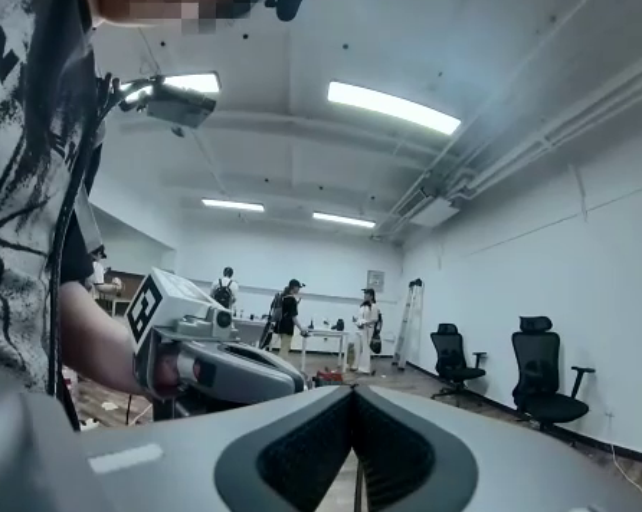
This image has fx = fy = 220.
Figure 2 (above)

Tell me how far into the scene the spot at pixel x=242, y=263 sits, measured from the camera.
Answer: 16.9 ft
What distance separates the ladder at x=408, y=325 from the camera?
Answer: 14.1 ft
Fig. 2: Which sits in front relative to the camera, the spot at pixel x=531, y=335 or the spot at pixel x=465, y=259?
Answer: the spot at pixel x=531, y=335
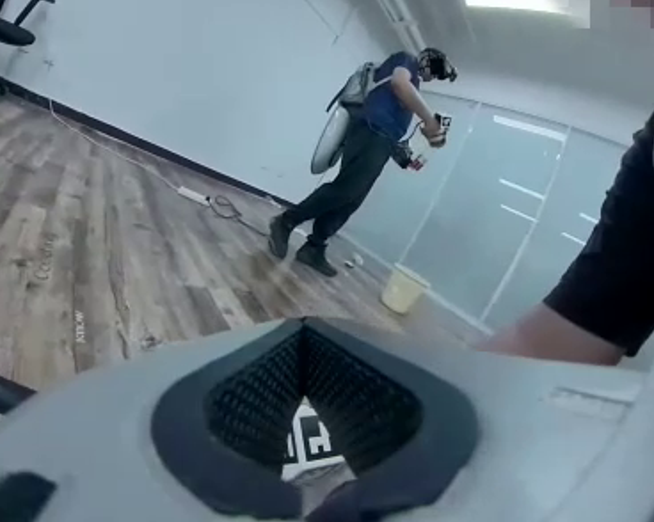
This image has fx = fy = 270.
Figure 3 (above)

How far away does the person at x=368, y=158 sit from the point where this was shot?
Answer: 4.8 ft
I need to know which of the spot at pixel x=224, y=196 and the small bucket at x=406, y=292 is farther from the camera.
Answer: the spot at pixel x=224, y=196
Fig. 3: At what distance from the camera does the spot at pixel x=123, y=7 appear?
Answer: 3.5 ft
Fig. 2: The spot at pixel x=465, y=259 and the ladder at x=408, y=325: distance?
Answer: 6.8 ft
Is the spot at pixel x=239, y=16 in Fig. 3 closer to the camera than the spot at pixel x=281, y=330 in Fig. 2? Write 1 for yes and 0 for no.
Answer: 1
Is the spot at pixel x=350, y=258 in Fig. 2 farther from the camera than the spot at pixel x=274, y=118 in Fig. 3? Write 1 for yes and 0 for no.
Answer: 1
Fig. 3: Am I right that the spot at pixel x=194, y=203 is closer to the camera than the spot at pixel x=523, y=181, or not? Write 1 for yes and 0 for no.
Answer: 1
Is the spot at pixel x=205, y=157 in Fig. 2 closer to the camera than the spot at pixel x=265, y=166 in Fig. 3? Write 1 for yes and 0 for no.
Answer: 0
